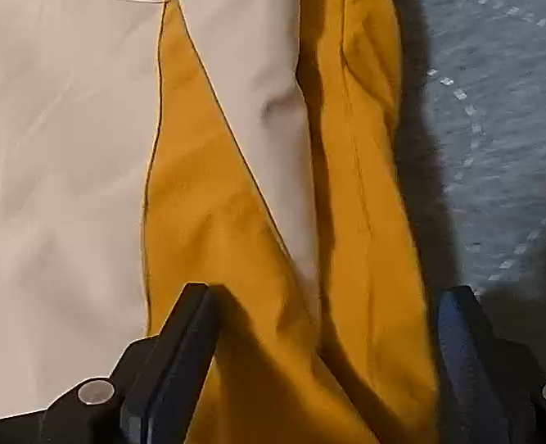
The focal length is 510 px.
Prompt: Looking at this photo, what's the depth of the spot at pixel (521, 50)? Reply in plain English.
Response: That's 135 millimeters.

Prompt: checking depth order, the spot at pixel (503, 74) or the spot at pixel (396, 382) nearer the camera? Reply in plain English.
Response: I'd say the spot at pixel (396, 382).

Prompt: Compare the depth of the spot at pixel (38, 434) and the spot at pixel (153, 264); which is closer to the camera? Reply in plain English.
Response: The spot at pixel (38, 434), it seems.

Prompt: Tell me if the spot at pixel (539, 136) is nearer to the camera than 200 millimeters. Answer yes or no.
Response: Yes

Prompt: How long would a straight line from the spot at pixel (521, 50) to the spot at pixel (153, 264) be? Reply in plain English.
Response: Looks like 125 millimeters.

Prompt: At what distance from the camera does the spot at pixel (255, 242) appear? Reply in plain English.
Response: Roughly 117 millimeters from the viewpoint.

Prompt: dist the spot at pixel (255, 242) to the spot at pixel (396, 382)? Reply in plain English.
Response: Best guess: 45 millimeters.

